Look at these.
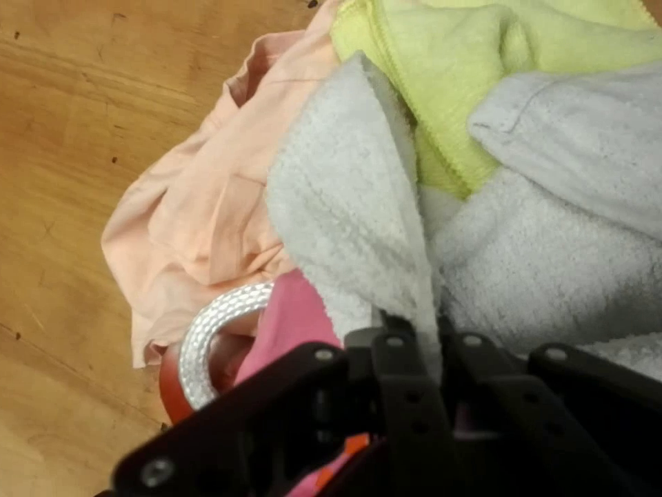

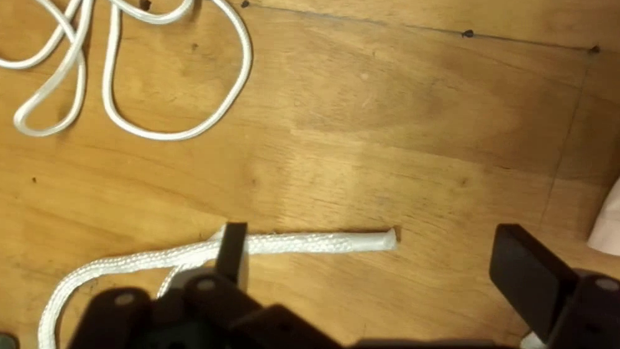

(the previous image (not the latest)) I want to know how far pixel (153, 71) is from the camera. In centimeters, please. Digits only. 36
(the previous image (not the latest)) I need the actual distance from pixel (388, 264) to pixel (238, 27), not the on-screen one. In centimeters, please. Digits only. 25
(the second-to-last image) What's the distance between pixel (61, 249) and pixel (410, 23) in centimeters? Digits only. 32
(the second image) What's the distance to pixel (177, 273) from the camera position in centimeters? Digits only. 35
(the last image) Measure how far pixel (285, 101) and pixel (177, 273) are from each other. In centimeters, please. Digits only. 16
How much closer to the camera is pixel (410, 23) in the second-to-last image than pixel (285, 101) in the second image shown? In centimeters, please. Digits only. 10
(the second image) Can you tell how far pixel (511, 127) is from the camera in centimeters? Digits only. 29
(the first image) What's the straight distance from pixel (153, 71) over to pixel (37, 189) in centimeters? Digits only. 14
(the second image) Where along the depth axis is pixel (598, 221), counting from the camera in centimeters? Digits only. 29
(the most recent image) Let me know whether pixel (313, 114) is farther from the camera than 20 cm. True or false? True
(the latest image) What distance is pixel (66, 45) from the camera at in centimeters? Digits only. 35
